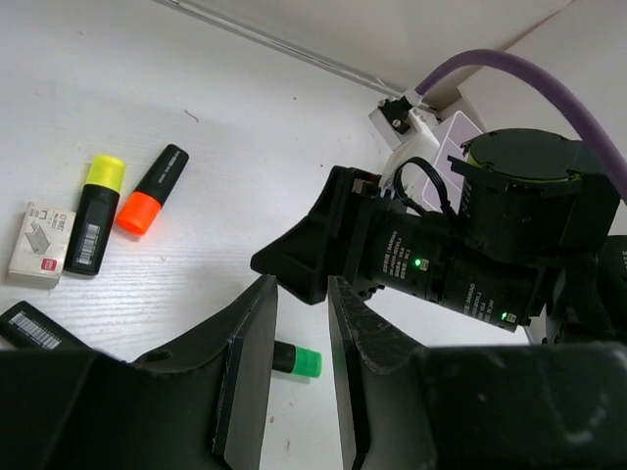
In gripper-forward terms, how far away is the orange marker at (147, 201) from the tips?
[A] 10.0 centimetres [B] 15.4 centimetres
[B] 15.4 centimetres
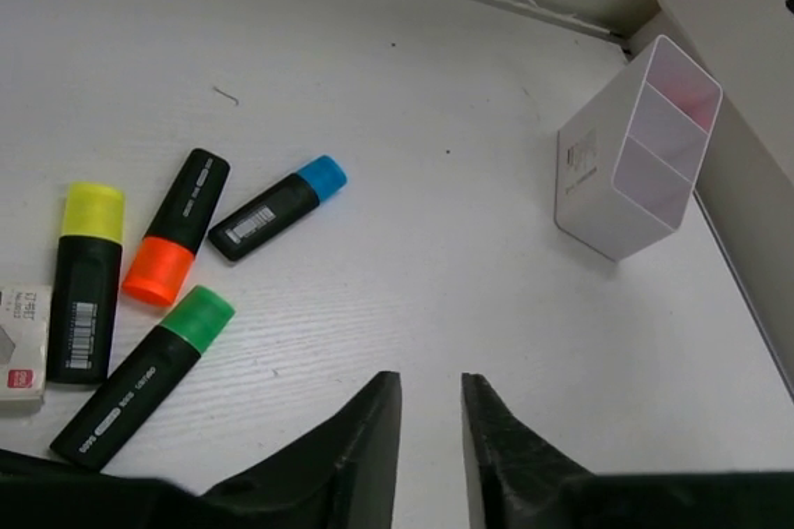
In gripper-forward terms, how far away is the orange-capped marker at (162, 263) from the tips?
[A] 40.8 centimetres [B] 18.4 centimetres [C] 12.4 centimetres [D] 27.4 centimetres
[C] 12.4 centimetres
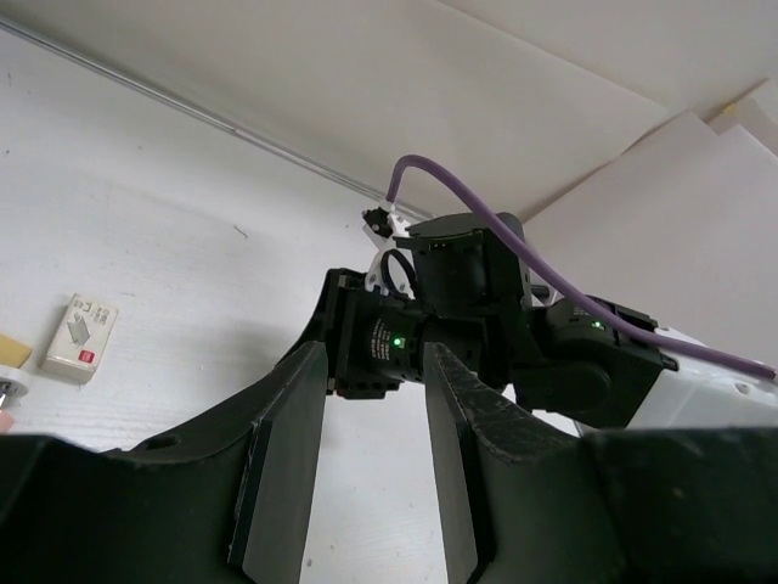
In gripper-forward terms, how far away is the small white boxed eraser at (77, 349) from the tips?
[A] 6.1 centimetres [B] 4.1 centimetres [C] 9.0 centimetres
[C] 9.0 centimetres
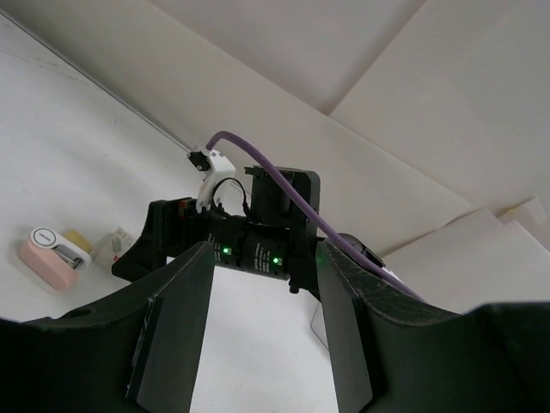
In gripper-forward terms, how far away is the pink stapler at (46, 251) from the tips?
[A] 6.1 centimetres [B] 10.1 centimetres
[B] 10.1 centimetres
